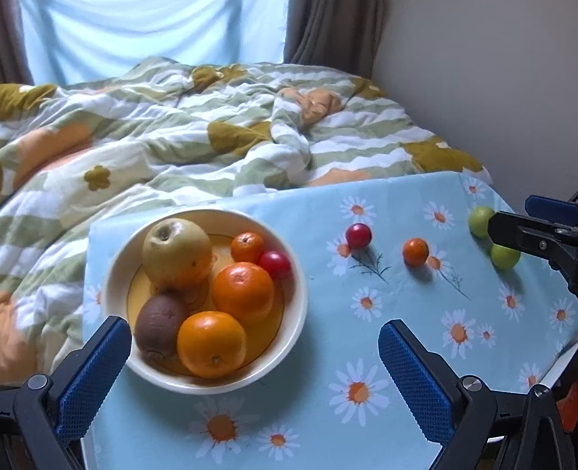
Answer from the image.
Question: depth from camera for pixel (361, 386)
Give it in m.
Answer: Around 0.257 m

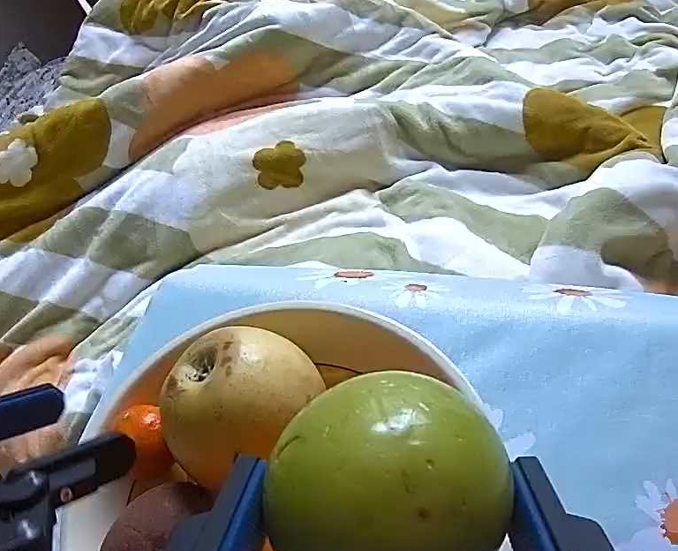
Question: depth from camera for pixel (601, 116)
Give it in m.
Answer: Around 0.562 m

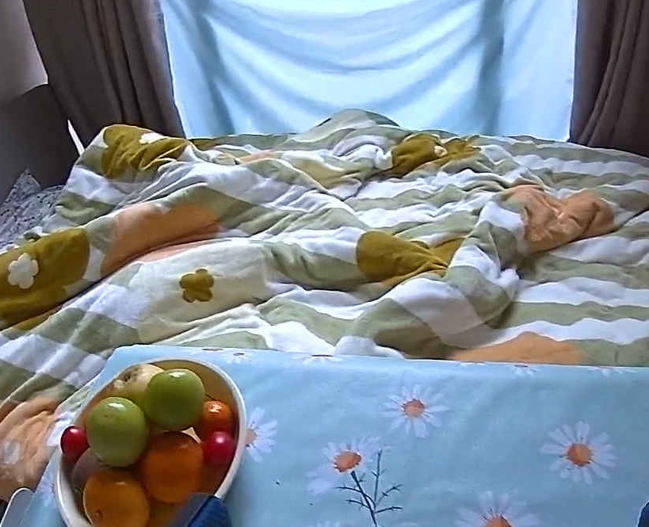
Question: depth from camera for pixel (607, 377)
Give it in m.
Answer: Around 0.385 m

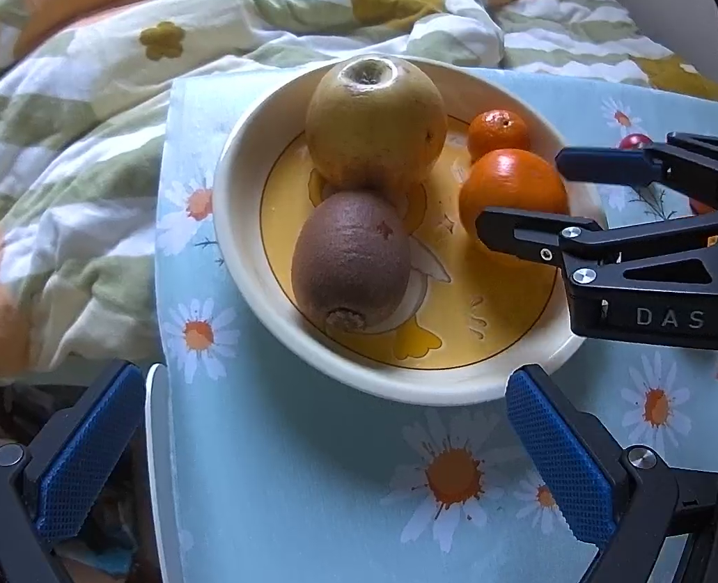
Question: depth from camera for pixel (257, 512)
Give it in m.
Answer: Around 0.158 m

